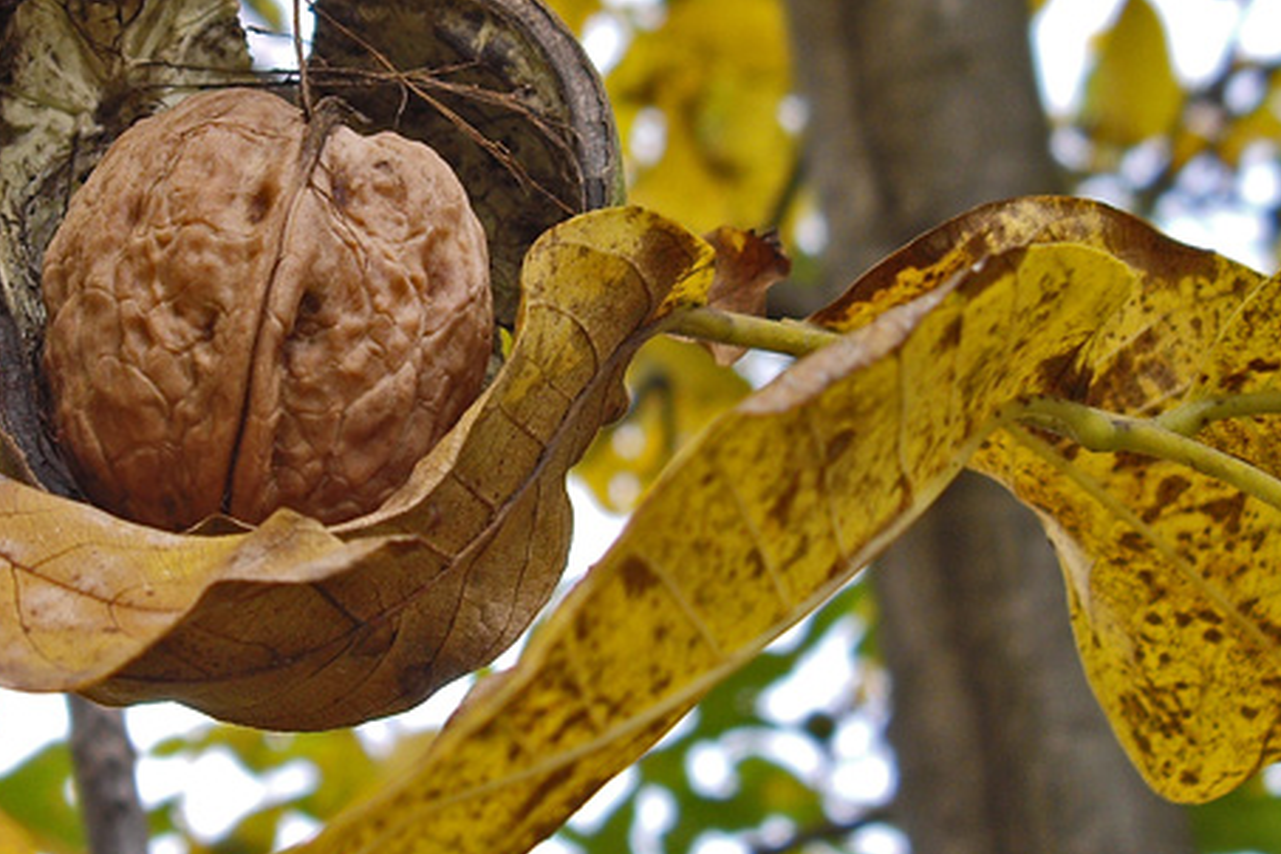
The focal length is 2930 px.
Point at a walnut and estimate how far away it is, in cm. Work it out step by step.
Position in the image: (258, 315)
Edges: (55, 405), (479, 224)
Size in the image = sqrt((479 - 55)**2 + (405 - 224)**2) = 461 px
Physical size ~ 3.7 cm
Distance from the camera = focal length * physical size / size in the image = 2930 * 3.7 / 461 = 23.5 cm
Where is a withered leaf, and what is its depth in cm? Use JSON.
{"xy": [292, 566], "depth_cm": 19.8}
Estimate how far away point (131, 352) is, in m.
0.235
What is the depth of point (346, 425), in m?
0.233
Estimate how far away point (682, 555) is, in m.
0.187
